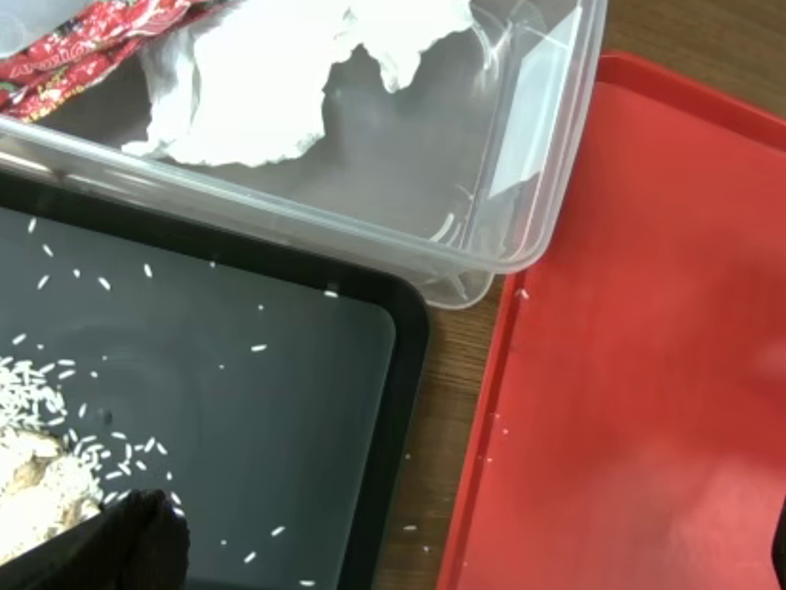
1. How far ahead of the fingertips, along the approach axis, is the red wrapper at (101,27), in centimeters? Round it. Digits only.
23
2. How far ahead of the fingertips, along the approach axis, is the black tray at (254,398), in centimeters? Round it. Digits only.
18
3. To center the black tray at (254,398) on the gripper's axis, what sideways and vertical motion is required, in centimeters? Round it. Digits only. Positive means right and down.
(-11, 10)
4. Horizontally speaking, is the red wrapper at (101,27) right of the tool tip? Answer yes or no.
no
